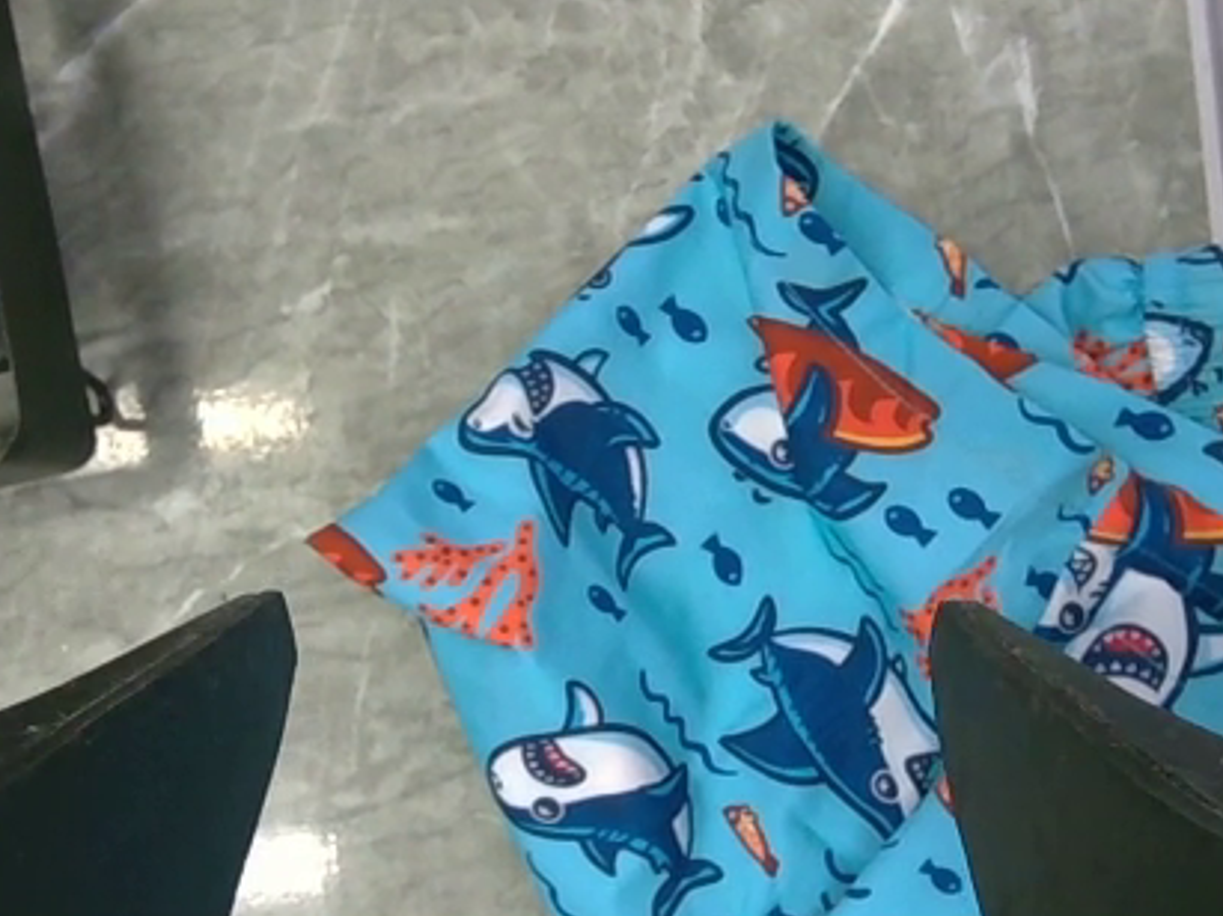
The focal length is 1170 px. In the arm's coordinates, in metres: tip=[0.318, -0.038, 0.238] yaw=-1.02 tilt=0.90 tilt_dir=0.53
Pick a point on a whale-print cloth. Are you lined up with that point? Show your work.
Whale-print cloth: pixel (676, 551)
Going straight down, the gripper lands at: (614, 557)
Gap right in the picture ≈ 0.020 m
Gap up in the picture ≈ 0.002 m
Picture right, in the arm's axes = (cos(yaw), sin(yaw)) = (cos(-1.02), sin(-1.02)) = (0.523, -0.852)
Picture up, in the arm's axes = (-sin(yaw), cos(yaw)) = (0.852, 0.523)
Move = gap right * picture right + gap up * picture up = 0.020 * (0.523, -0.852) + 0.002 * (0.852, 0.523) = (0.012, -0.016) m
New position = tip + move = (0.318, -0.038) + (0.012, -0.016) = (0.330, -0.054) m
Distance to move = sqrt(0.012^2 + (-0.016)^2) = 0.02000 m
Lined up (within 0.02 m)? 0.02000 >= 0.02, so no
